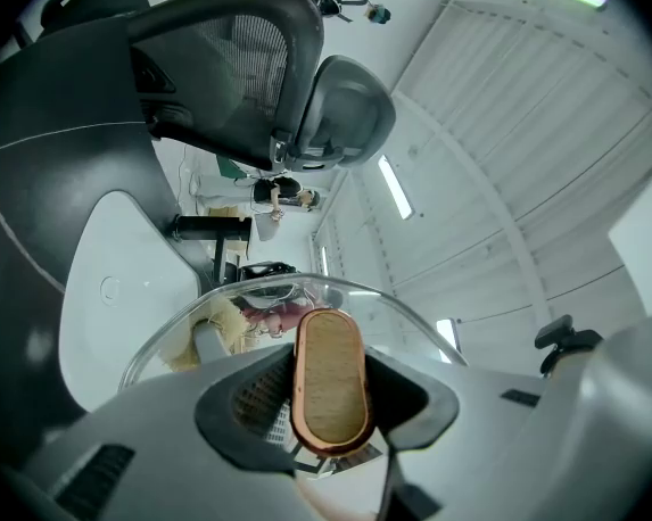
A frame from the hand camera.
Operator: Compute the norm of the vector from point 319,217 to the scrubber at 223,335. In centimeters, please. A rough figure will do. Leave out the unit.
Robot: 511
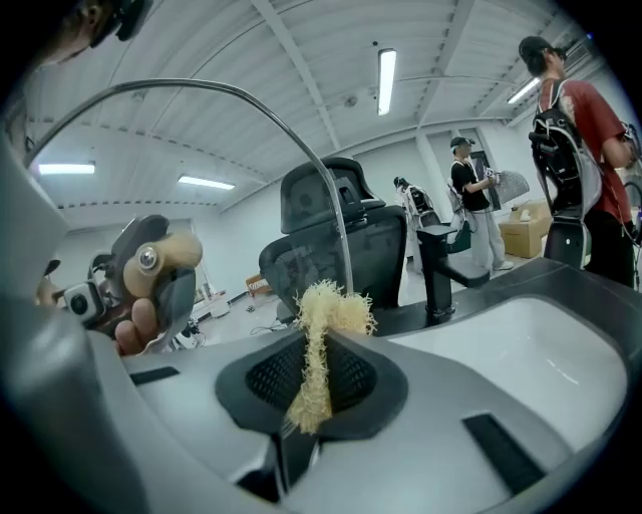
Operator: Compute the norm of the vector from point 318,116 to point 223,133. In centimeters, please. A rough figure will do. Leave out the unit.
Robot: 154
